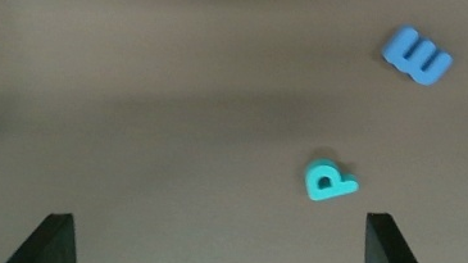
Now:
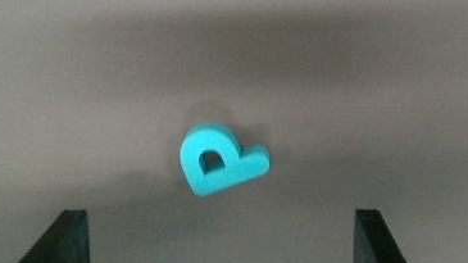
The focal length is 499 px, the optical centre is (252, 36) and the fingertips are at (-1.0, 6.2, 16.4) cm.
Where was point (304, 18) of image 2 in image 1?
[393, 109]
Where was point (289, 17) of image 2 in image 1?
[385, 108]
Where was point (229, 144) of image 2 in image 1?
[335, 173]
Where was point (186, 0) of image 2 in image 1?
[326, 92]
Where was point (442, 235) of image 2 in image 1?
[447, 237]
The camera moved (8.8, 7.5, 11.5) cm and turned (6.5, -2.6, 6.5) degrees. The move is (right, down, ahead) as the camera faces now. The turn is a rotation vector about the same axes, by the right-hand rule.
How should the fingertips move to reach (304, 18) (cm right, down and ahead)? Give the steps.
Match in image 1: (393, 109)
Lens distortion: small
With the camera's turn undone = (393, 109) rotated by (-6.5, 2.6, -6.5) degrees = (432, 151)
Parallax in y = 151 - 18 = 133 px
Pixels from centre = 151 - 36 = 115 px
Depth = (focal length * move down - pixels from centre * move ahead) / parallax = (499 * 7.5 - 115 * 11.5) / 133 = (3742.5 - 1322.5) / 133 = 2420 / 133 = 18.2 cm
Right of the camera = (x - centre x) * depth / focal length = (304 - 252) * 18.2 / 499 = 1.9 cm
Down from the camera = (y - centre y) * depth / focal length = (18 - 36) * 18.2 / 499 = -0.7 cm
Offset = (right, down, depth) - fingertips = (1.9, -0.7, 18.2) - (-1.0, 6.2, 16.4) = (2.9, -6.9, 1.8) cm
Between the fingers? no
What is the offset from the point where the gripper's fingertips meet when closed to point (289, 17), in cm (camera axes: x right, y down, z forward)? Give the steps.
Match in image 1: (385, 108)
Lens distortion: small
With the camera's turn undone = (385, 108) rotated by (-6.5, 2.6, -6.5) degrees = (424, 151)
Parallax in x = 424 - 289 = 135 px
Pixels from centre = 424 - 252 = 172 px
Depth = (focal length * move right - pixels from centre * move ahead) / parallax = (499 * 8.8 - 172 * 11.5) / 135 = (4391.2 - 1978) / 135 = 2413.2 / 135 = 17.9 cm
Right of the camera = (x - centre x) * depth / focal length = (289 - 252) * 17.9 / 499 = 1.3 cm
Down from the camera = (y - centre y) * depth / focal length = (17 - 36) * 17.9 / 499 = -0.7 cm
Offset = (right, down, depth) - fingertips = (1.3, -0.7, 17.9) - (-1.0, 6.2, 16.4) = (2.3, -6.9, 1.5) cm
Between the fingers? no
